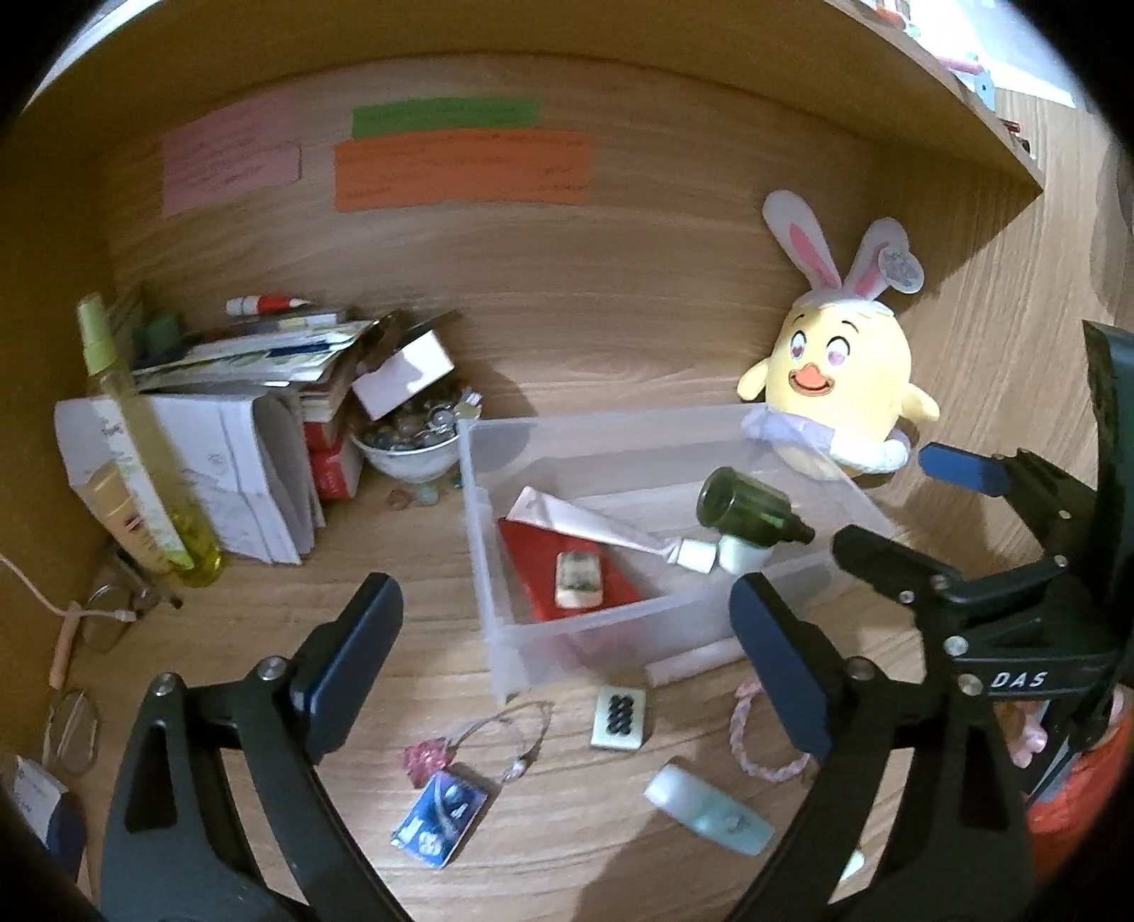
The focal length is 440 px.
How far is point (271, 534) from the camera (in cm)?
24.3
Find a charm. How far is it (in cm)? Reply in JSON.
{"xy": [425, 762], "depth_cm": 17.1}
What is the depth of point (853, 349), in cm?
30.3
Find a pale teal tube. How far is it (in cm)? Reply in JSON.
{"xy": [709, 816], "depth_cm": 14.6}
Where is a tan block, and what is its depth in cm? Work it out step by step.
Pixel: (578, 579)
Endpoints: (555, 580), (603, 580)
Size in pixels = 603 - 555 = 48 px
Actual size ~ 2.7 cm
Depth = focal length * actual size / size in pixels = 440 * 2.7 / 48 = 24.8 cm
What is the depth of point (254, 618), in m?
0.223
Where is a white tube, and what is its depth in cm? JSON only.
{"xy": [589, 525], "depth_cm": 29.4}
